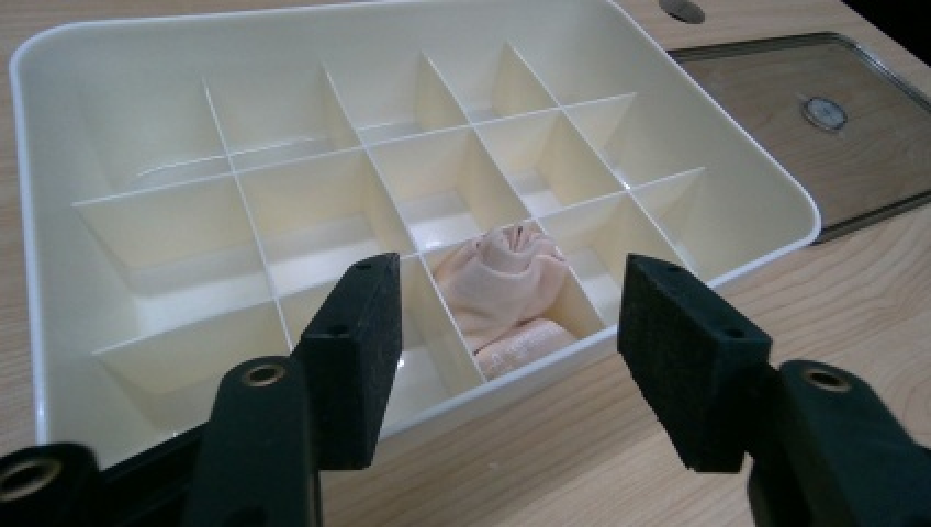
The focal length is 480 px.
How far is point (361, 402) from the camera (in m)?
0.07
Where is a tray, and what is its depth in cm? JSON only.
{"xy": [260, 146], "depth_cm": 26.4}
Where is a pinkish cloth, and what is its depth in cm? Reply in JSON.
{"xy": [499, 277], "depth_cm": 18.1}
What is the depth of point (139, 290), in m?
0.21
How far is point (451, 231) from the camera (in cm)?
26.1
